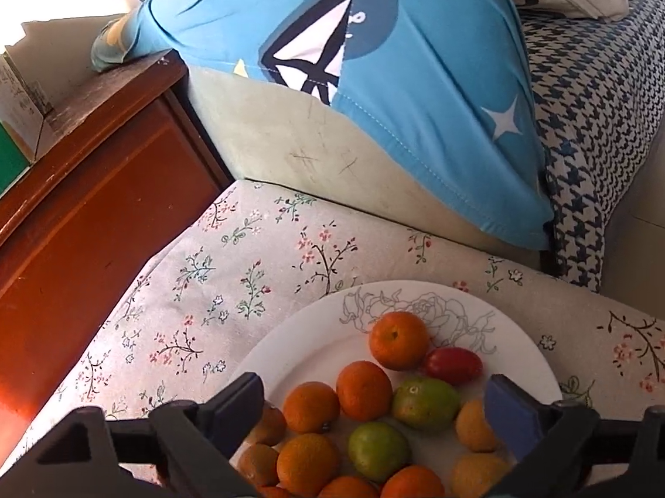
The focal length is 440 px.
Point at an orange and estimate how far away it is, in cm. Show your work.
Pixel: (400, 340)
Opposite edges: (385, 367), (412, 313)
Apparent size = sqrt((412 - 385)^2 + (367 - 313)^2) = 60 px
True size ≈ 3.2 cm
Depth = focal length * true size / apparent size = 440 * 3.2 / 60 = 23.5 cm
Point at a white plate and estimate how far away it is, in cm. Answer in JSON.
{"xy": [325, 335], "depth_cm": 26.8}
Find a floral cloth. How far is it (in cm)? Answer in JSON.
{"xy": [266, 250], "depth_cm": 34.9}
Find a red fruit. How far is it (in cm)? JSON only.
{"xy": [455, 366], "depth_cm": 21.3}
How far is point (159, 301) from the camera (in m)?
0.360
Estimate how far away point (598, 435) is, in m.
0.077
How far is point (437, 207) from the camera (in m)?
0.270
